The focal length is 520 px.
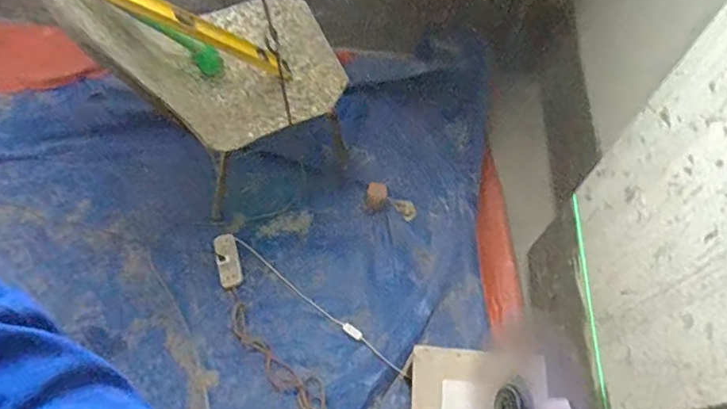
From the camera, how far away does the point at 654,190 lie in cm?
86.2

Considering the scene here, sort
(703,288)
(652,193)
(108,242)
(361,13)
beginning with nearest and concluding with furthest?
(703,288) → (652,193) → (108,242) → (361,13)

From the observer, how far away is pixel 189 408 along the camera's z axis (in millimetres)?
1327

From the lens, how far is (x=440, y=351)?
1.080m

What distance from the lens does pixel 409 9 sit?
1.730 metres

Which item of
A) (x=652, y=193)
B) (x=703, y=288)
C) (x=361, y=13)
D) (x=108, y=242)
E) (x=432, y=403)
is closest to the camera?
(x=703, y=288)

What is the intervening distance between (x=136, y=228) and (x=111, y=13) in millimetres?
702

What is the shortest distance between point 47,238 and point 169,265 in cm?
36.9

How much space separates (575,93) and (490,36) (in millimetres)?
356

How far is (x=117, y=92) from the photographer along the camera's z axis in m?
1.679

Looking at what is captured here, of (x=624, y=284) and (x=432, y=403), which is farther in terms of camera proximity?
(x=432, y=403)

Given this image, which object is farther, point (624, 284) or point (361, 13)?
point (361, 13)

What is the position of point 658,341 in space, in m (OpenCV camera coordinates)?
(0.477, 0.221, 0.825)

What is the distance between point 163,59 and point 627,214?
3.487 ft

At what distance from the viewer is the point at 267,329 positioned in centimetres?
143.5

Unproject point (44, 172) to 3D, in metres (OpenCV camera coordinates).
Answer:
(-0.994, -0.101, 1.629)

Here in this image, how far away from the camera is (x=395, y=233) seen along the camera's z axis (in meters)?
1.600

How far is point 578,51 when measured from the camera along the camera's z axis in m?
1.596

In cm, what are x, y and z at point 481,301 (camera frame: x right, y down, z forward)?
(33.8, 27.8, 147.0)

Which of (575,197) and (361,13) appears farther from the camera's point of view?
(361,13)

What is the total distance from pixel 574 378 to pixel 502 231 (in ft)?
1.967

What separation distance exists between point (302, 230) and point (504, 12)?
38.27 inches

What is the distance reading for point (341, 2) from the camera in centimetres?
170.2
